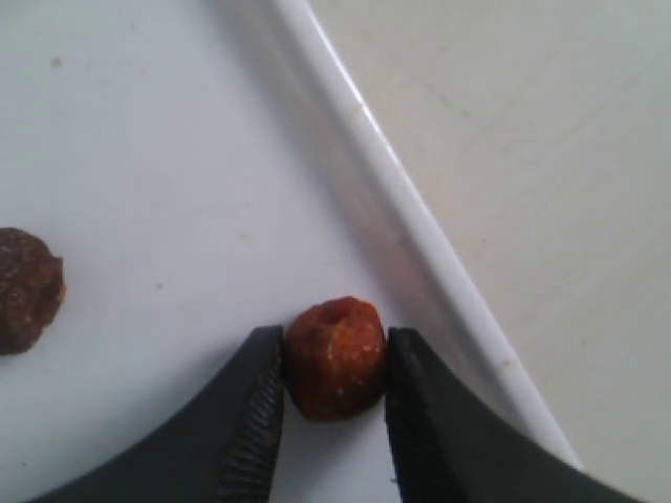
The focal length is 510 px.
Q: The white tray at x=399, y=200 is how far from the camera?
A: The white tray at x=399, y=200 sits about 12.1 cm away.
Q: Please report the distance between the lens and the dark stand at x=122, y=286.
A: I can't find the dark stand in this picture.
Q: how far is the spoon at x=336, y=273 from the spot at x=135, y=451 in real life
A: I can't see the spoon here.
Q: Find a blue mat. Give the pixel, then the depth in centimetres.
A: I can't answer that: there isn't a blue mat in the photo.
